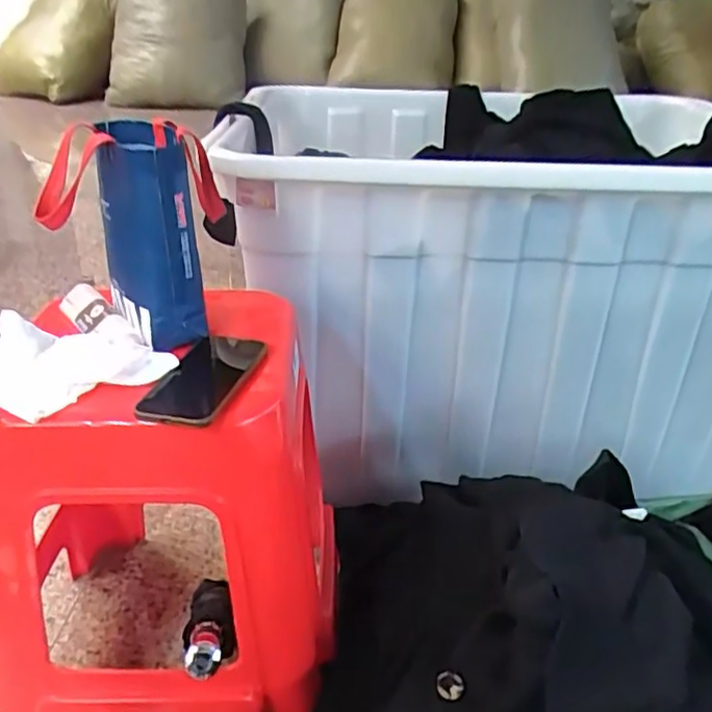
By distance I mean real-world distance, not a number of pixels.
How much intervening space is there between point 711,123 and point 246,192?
79.1 cm

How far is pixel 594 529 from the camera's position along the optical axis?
2.294ft

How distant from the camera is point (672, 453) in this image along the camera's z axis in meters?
1.061

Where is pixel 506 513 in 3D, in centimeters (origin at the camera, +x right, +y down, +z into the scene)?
(17.6, 18.4, 77.3)

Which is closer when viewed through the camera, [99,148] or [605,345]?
[99,148]

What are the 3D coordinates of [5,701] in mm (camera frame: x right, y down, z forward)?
(-377, 371, 712)

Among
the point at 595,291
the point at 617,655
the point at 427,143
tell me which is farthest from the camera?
the point at 427,143

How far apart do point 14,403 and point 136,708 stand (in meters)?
0.358

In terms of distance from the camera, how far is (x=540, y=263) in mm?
906

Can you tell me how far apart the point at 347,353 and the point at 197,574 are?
1.392 feet

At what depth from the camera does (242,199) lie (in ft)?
2.818

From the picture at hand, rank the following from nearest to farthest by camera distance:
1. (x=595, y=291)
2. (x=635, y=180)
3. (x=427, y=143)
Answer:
(x=635, y=180) < (x=595, y=291) < (x=427, y=143)

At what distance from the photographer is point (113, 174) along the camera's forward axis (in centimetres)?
61.6

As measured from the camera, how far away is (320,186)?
0.814m

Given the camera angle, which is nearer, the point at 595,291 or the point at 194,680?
the point at 194,680

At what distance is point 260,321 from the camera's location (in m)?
0.781

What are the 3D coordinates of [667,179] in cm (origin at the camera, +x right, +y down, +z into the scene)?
(38.4, -21.7, 81.5)

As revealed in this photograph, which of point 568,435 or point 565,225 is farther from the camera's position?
point 568,435

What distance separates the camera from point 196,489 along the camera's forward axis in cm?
61.7

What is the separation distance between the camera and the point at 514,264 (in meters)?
0.915

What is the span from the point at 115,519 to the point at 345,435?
39.3cm

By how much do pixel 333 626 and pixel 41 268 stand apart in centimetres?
157.9

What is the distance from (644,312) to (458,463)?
0.381 m
